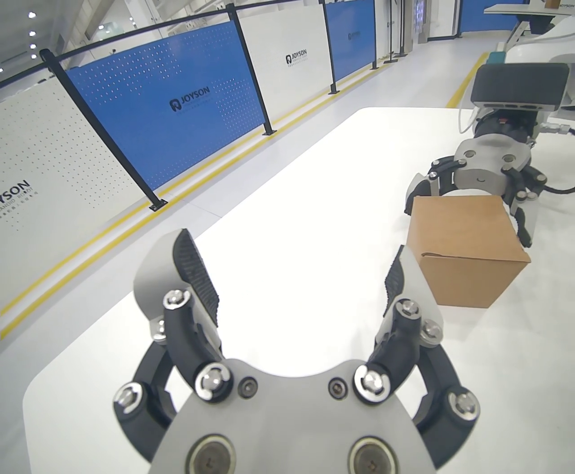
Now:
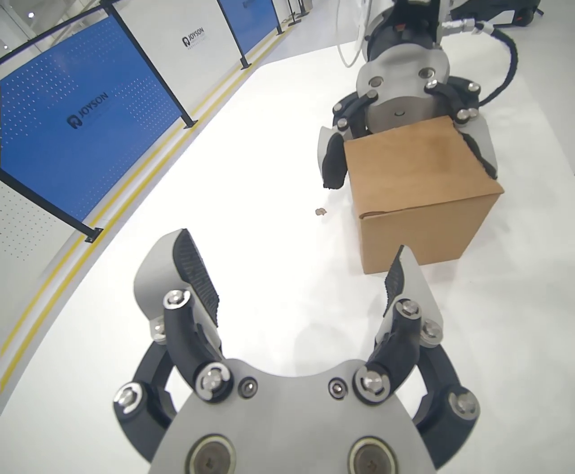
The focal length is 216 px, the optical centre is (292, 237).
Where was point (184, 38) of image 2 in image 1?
[288, 56]
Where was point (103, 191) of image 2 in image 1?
[177, 170]
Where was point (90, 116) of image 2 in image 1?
[190, 103]
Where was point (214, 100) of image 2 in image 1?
[295, 115]
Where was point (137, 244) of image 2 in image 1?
[219, 251]
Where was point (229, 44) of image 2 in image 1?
[325, 70]
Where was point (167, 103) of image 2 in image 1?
[254, 108]
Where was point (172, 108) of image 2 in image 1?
[258, 114]
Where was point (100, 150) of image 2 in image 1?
[188, 135]
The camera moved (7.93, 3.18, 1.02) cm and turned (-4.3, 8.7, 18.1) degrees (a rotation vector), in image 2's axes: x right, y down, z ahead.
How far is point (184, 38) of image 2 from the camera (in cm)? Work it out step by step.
In image 1: (288, 56)
Lens distortion: too large to triangulate
Depth ≈ 204.0 cm
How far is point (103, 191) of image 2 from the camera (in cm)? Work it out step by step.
In image 1: (177, 170)
Lens distortion: too large to triangulate
Depth ≈ 165.0 cm
